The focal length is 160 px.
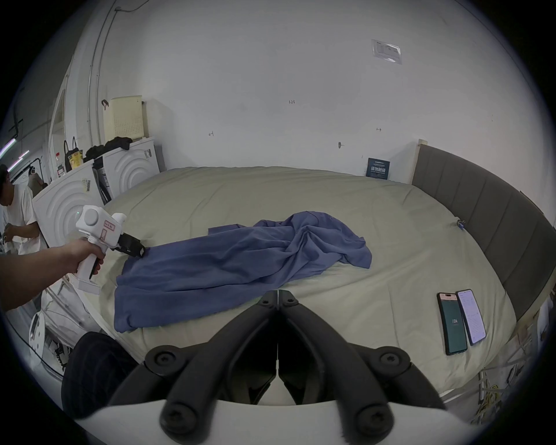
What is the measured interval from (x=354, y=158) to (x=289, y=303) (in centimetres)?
118.6

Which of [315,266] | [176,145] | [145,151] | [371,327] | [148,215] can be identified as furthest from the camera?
[176,145]

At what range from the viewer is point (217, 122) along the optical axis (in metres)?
1.07

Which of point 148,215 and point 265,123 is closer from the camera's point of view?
point 148,215

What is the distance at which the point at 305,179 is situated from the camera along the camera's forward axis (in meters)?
0.84

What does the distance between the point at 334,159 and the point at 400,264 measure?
91.6 cm

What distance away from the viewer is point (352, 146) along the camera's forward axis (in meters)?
0.98

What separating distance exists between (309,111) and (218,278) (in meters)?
1.10

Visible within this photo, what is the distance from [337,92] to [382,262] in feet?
3.49

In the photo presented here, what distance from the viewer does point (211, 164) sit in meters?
1.26

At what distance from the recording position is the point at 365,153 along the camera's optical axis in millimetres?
984

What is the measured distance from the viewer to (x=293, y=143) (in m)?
1.06

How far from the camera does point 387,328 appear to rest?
21.8 centimetres

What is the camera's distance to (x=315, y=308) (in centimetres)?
27.2

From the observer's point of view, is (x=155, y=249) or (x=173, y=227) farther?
(x=173, y=227)

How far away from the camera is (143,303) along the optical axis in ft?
0.79

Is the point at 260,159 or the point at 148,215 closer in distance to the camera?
the point at 148,215

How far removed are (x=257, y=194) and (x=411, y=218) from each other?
2.098ft

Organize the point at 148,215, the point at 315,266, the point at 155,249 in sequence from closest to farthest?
the point at 315,266, the point at 155,249, the point at 148,215

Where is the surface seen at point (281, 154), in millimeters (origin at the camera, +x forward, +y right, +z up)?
(1122, 27, 492)

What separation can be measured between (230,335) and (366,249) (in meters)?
0.40

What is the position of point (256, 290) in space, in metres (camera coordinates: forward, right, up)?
(0.298, -0.041, -0.130)

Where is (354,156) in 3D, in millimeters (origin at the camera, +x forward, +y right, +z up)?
(1017, 533, 466)
